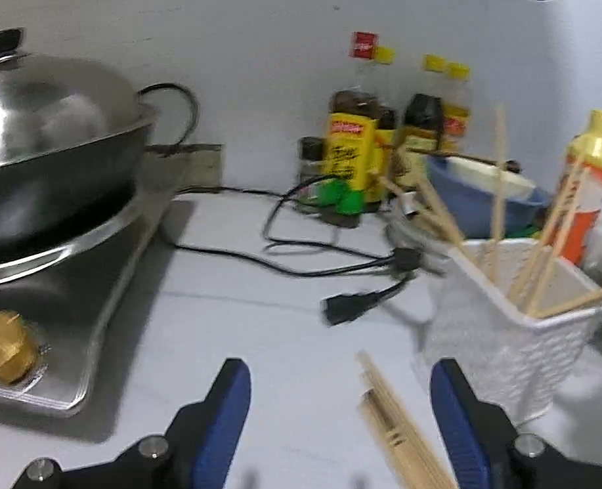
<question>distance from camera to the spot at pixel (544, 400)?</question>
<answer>0.26 m.</answer>
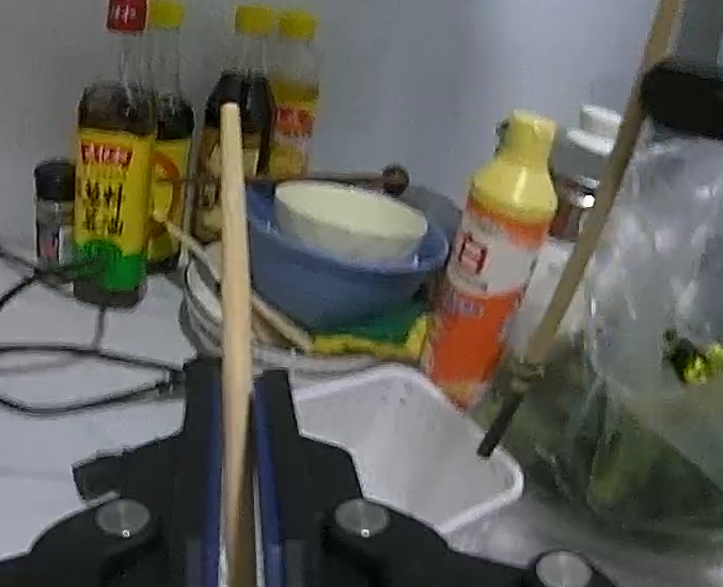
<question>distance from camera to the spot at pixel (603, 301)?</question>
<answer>0.31 m.</answer>
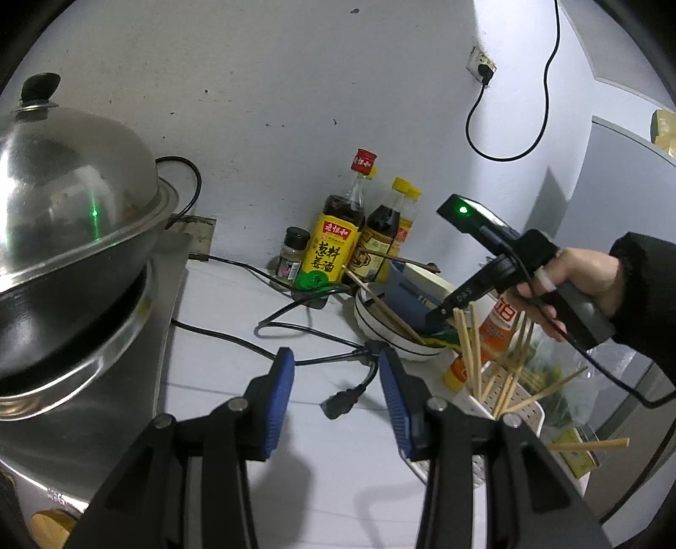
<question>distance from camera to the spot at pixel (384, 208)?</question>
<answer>0.46 m.</answer>
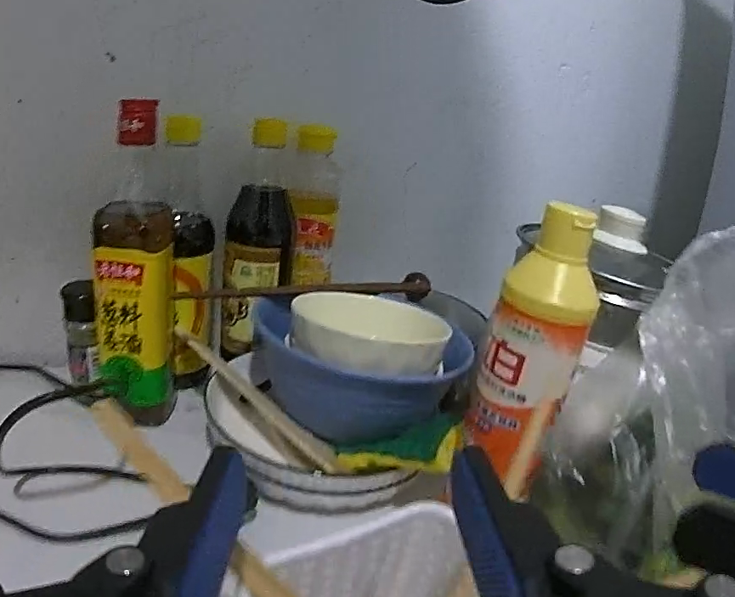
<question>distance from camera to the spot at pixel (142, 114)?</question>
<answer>0.33 m.</answer>
